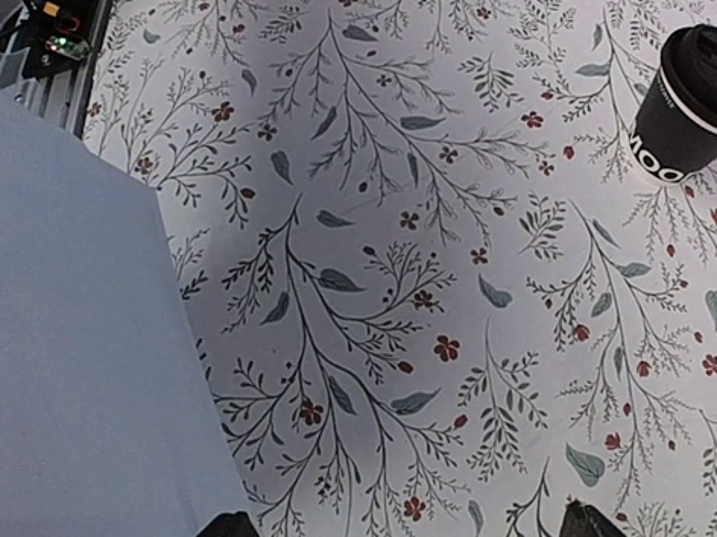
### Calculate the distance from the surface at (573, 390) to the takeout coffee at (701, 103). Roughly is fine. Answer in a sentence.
It comes to 204 mm.

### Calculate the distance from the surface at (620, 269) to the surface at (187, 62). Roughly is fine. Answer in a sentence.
It comes to 397 mm.

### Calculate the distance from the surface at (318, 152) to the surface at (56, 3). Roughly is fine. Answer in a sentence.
It comes to 339 mm.

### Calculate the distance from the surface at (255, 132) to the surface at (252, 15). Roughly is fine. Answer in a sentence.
It comes to 139 mm.

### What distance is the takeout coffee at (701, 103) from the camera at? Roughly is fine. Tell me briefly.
Maybe 260 mm.

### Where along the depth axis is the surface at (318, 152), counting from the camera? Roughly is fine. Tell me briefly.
About 382 mm from the camera.

